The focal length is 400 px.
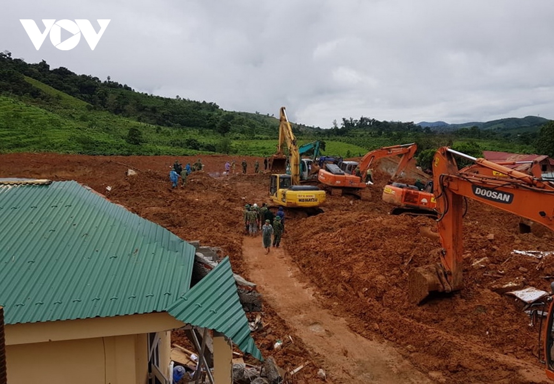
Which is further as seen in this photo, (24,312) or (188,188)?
(188,188)

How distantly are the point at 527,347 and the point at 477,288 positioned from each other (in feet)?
6.28

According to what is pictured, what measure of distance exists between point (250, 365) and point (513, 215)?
1814cm

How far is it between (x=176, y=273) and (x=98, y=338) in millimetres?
1095

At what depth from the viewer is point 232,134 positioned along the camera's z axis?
7175 centimetres

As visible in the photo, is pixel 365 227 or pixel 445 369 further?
pixel 365 227

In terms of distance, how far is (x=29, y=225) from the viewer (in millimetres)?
5387

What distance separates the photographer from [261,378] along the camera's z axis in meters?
6.62

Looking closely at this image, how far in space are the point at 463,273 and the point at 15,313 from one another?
986cm

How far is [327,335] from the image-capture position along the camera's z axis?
29.6 ft

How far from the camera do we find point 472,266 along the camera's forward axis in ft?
34.9

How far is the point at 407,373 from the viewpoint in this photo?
763 centimetres

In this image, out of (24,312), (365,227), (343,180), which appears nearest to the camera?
(24,312)

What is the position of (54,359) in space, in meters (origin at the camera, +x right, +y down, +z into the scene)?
(-2.50, 1.89, 4.46)

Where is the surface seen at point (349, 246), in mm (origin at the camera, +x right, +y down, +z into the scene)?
(2378, 1782, 13000)

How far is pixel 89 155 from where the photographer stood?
3584 cm

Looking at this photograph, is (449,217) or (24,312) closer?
(24,312)

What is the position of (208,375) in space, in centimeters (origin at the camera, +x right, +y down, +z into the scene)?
(-101, 272, 590)

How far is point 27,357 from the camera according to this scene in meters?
4.41

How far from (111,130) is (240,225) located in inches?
1481

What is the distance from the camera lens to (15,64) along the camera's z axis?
7688 centimetres

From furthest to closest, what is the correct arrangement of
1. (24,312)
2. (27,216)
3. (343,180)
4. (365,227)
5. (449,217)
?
(343,180) > (365,227) > (449,217) > (27,216) > (24,312)

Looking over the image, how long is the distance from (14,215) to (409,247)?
32.8 ft
